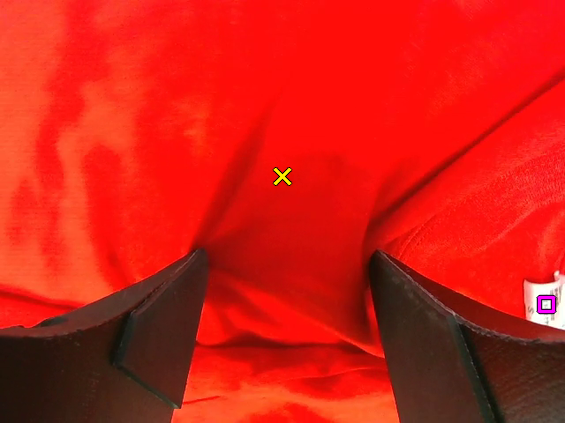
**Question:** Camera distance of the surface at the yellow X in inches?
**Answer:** 5.2 inches or so.

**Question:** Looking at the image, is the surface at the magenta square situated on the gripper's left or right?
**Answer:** The answer is right.

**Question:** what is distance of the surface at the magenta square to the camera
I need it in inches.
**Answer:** About 5.8 inches from the camera.

